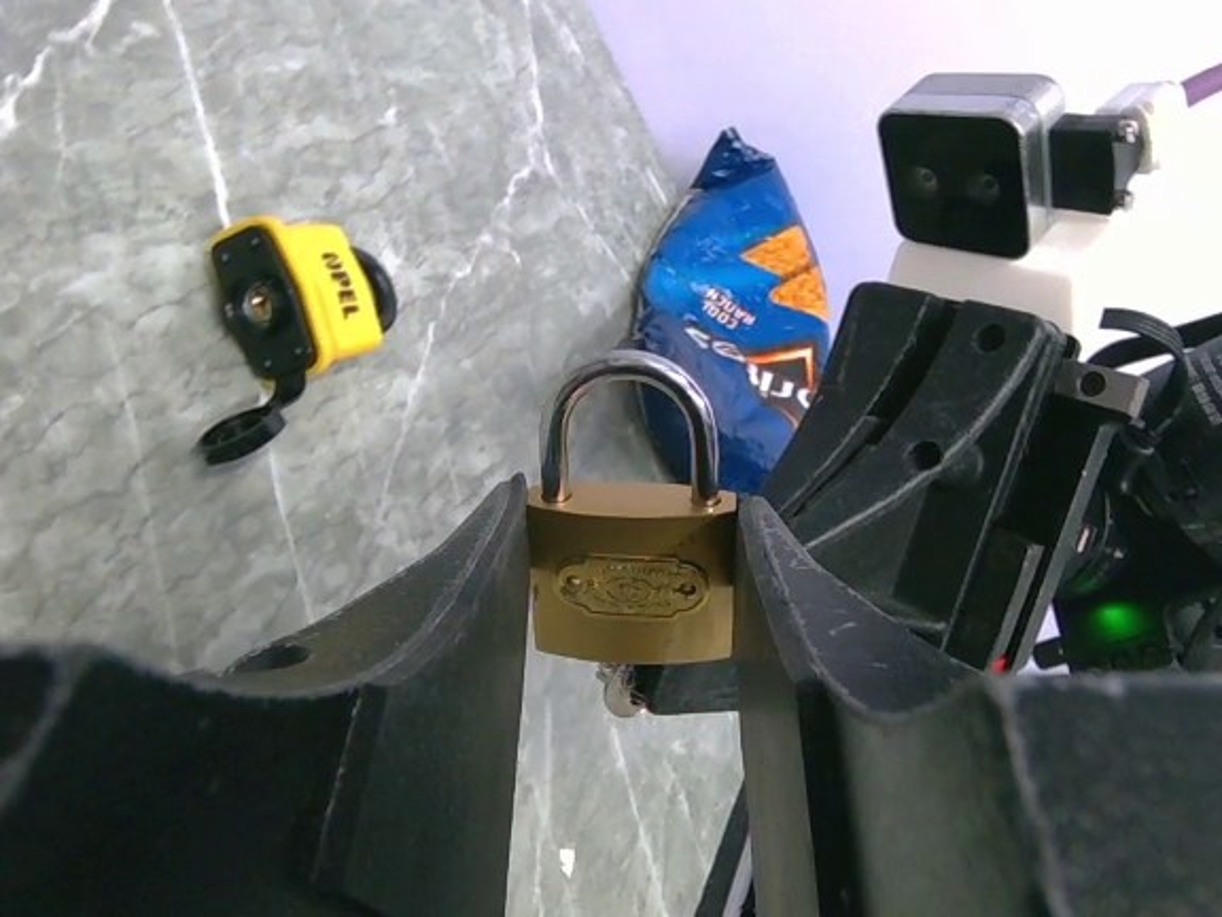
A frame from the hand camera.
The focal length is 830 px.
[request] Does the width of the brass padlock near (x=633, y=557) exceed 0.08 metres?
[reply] nope
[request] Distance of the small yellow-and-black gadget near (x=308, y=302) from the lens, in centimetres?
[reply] Around 24.8 centimetres.
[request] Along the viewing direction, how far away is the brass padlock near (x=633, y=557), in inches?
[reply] It's roughly 5.6 inches from the lens.
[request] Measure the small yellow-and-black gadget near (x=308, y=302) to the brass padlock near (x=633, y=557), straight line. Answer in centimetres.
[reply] approx 15.9 centimetres
